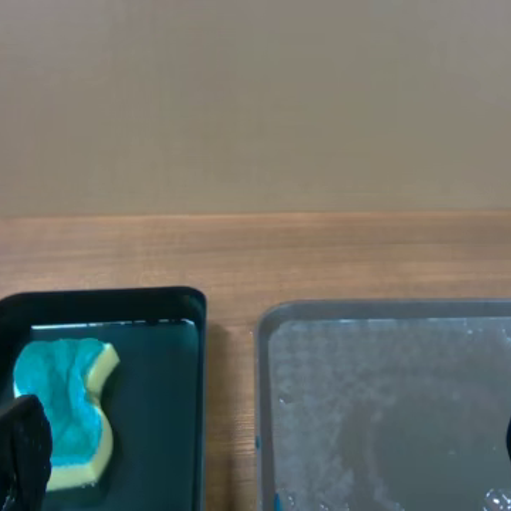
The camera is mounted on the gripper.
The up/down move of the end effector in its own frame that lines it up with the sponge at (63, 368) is 15.6 cm down.
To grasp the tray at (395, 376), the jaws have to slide right.
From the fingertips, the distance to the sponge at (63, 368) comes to 30.5 cm.
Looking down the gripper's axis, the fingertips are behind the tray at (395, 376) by 23.7 cm.
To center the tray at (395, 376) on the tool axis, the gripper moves 9.8 cm right and 19.2 cm down.
